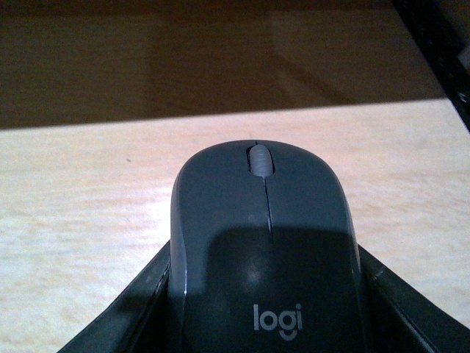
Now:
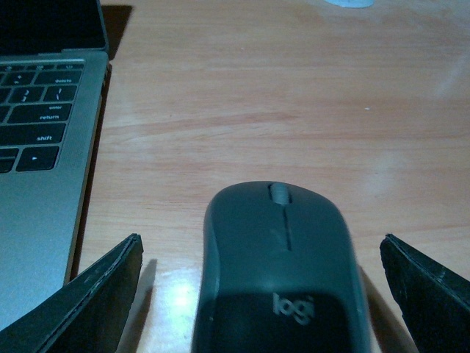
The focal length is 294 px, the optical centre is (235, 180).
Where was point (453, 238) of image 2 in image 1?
out of view
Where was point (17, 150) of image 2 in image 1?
out of view
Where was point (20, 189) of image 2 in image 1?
out of view
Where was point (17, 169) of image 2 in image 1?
out of view
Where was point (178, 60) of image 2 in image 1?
out of view
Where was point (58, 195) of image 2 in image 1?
out of view
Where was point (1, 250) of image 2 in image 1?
out of view
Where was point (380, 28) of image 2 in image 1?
out of view
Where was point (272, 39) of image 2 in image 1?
out of view
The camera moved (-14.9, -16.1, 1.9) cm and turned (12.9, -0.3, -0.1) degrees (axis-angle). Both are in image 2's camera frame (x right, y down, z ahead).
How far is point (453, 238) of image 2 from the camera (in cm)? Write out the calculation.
Match in image 1: out of view, so can't triangulate
Depth by eye ≈ 14.6 cm
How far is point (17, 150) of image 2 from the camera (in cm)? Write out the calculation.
Match in image 1: out of view, so can't triangulate
Depth by eye ≈ 14.4 cm
